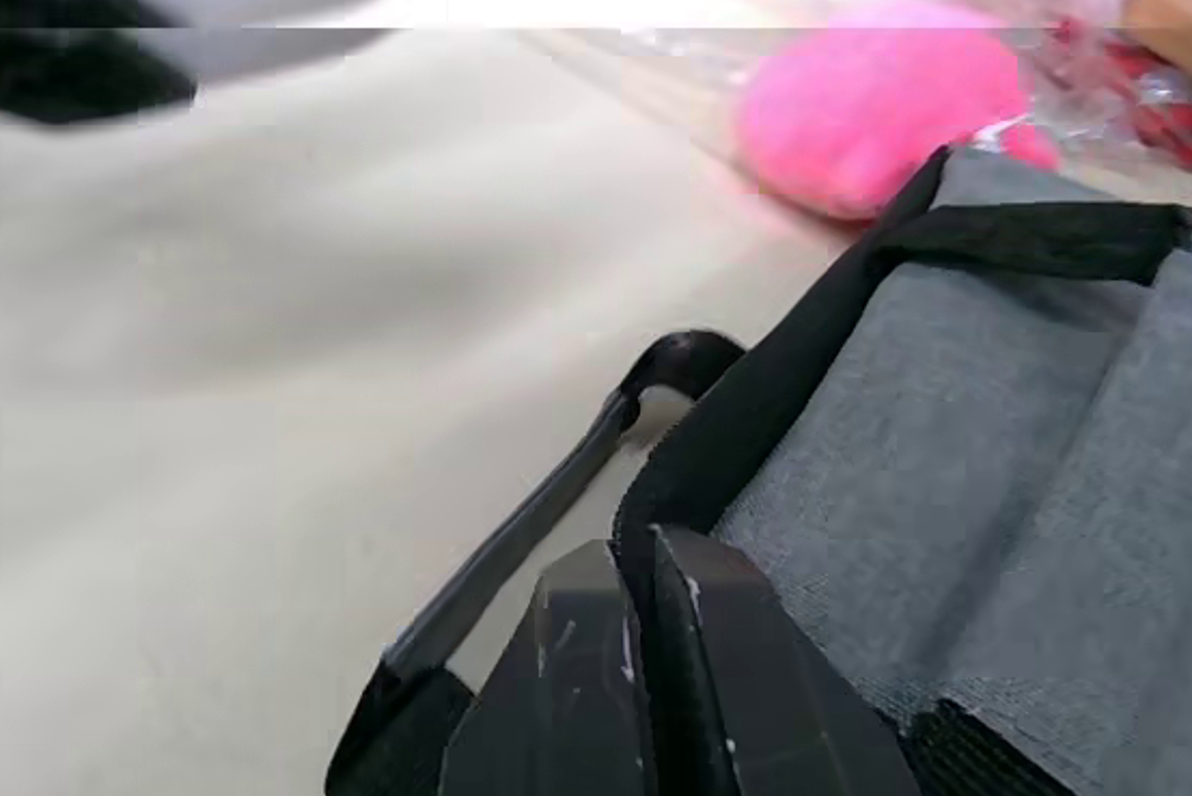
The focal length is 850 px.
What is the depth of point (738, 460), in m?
0.121
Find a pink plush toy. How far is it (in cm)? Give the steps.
Location: (846, 111)
Edge pixels: (742, 149), (1019, 73)
Apparent size = sqrt((1019 - 742)^2 + (149 - 73)^2) = 287 px
Actual size ≈ 9.5 cm
Distance from the camera = focal length * actual size / apparent size = 850 * 9.5 / 287 = 28.1 cm
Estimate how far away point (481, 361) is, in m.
0.246
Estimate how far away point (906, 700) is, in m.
0.092
